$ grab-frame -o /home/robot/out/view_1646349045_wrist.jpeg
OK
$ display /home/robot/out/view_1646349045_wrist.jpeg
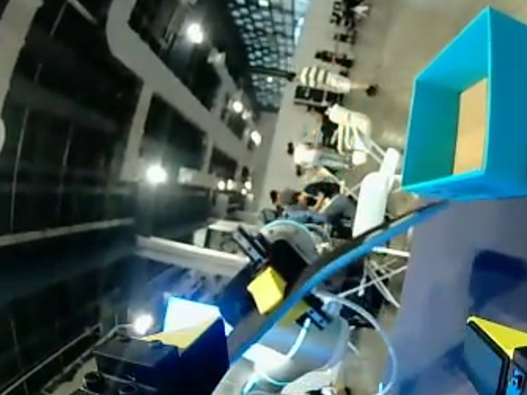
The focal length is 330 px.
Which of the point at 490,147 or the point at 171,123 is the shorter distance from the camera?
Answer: The point at 490,147.
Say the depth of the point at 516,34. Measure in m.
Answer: 0.38 m.
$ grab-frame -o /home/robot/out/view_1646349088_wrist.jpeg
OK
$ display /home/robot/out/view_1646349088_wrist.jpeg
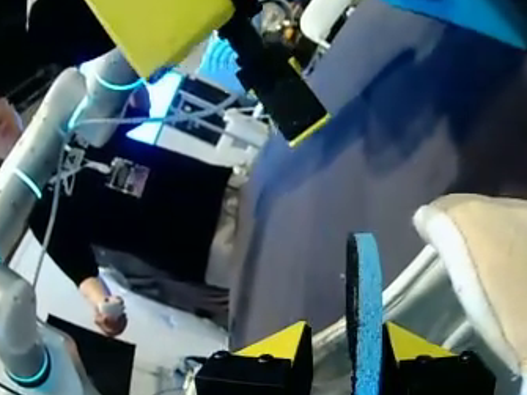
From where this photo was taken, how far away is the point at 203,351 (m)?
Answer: 3.00 m.
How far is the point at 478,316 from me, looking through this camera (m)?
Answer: 0.06 m.
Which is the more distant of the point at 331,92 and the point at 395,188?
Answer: The point at 331,92.
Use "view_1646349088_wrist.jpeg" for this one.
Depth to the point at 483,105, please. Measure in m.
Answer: 0.21 m.
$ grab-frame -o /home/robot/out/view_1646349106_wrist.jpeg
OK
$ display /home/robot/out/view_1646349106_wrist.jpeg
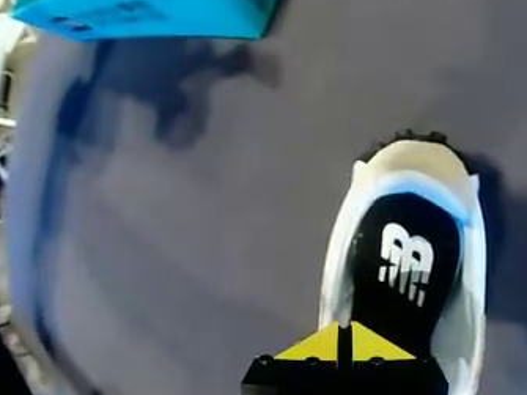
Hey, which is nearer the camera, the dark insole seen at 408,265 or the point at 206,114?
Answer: The dark insole seen at 408,265.
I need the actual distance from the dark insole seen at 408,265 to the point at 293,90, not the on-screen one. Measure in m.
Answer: 0.17 m.
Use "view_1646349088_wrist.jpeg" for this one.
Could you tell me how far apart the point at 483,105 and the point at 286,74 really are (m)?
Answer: 0.17 m.
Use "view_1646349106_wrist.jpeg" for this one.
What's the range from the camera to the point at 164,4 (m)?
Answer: 0.24 m.
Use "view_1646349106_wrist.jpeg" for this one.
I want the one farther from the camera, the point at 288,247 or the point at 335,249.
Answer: The point at 288,247.
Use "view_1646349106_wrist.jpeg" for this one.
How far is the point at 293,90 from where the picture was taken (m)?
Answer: 0.27 m.
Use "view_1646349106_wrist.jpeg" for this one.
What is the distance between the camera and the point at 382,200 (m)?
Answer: 0.16 m.
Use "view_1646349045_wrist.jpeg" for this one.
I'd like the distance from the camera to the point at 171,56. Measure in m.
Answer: 6.32 m.
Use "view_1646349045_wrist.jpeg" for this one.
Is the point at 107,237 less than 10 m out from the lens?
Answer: Yes.
